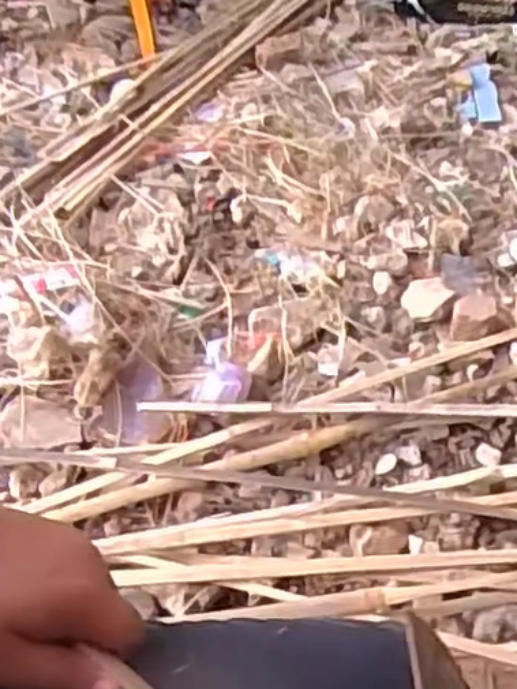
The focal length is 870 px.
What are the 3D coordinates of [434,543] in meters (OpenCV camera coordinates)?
(0.185, 0.210, 0.898)

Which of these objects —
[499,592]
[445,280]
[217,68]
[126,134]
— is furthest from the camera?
[217,68]

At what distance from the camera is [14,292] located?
41.74 inches

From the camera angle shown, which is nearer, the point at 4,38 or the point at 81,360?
the point at 81,360

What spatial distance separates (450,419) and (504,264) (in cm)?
31.7

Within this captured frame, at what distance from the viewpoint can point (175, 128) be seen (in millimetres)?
1360

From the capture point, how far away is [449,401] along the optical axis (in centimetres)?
100.9

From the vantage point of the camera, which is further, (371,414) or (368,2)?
(368,2)

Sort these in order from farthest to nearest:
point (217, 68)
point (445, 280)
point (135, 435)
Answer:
1. point (217, 68)
2. point (445, 280)
3. point (135, 435)

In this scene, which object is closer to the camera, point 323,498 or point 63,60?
point 323,498

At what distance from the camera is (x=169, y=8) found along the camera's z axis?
1.66m

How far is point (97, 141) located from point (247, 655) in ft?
3.38

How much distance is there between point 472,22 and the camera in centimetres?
171.9

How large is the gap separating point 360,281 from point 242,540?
16.86 inches

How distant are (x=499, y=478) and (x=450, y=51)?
38.74 inches

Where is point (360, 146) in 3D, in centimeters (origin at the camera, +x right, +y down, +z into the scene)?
(16.3, -31.1, 139.0)

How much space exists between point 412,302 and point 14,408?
0.51m

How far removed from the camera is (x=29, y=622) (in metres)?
0.41

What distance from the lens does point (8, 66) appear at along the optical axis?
1526mm

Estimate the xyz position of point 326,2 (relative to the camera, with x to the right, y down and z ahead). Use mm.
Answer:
(133, -660, 1718)

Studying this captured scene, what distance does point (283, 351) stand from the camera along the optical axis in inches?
41.36

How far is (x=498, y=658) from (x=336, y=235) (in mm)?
634

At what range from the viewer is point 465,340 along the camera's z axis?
1.08m
